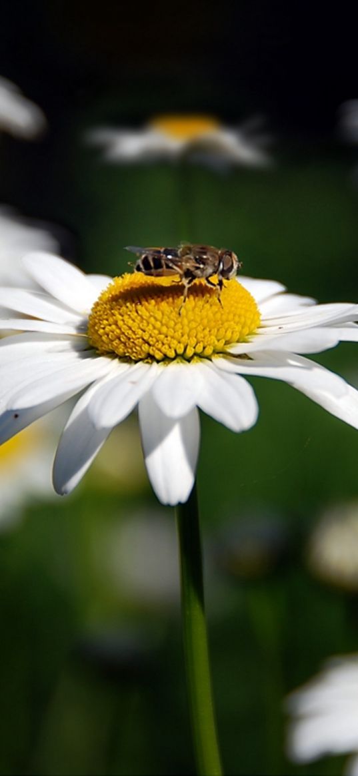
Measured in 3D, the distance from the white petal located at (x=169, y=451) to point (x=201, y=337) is 1.7 centimeters.
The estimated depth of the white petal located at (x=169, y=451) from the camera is 13.9 centimeters.
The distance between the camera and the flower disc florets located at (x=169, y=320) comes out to 15.3 centimeters.
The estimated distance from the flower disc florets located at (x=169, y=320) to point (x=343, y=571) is 7.6 centimeters.
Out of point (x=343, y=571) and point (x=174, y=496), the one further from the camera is point (x=343, y=571).
